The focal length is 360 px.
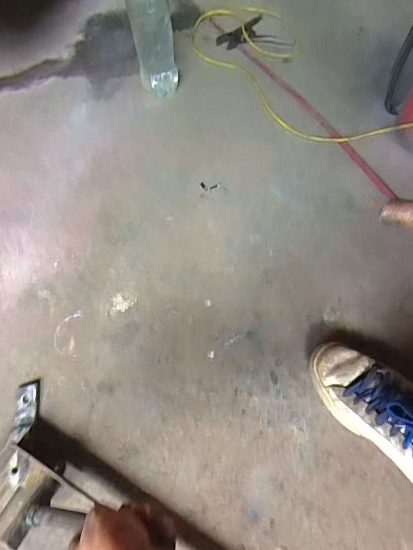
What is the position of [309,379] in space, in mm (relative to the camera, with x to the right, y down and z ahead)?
(157, 158, 566)

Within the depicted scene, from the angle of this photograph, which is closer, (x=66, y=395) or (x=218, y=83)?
(x=66, y=395)

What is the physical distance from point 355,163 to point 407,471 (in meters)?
0.55

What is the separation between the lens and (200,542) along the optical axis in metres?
0.48

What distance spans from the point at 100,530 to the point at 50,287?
18.27 inches

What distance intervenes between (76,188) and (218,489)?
25.56 inches

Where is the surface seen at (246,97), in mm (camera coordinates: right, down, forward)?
(100, -445, 880)

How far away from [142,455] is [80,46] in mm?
1175

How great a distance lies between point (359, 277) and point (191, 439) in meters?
0.40

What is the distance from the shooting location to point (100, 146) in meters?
0.84

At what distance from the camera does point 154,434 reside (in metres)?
0.54

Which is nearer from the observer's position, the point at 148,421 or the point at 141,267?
the point at 148,421

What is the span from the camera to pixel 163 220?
742mm

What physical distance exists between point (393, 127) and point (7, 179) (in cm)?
84.7

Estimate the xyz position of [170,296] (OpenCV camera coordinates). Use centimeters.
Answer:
(-6.4, 3.7, 65.1)

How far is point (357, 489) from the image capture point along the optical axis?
49.9 cm

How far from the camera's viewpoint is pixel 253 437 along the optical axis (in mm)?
532

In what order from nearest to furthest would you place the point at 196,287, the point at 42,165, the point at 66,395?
the point at 66,395, the point at 196,287, the point at 42,165

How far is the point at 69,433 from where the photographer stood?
1.779 ft

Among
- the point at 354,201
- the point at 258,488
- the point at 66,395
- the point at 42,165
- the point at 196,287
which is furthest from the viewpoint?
the point at 42,165

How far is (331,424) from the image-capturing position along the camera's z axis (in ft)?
1.75

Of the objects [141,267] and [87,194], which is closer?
[141,267]

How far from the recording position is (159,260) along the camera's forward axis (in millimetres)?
695
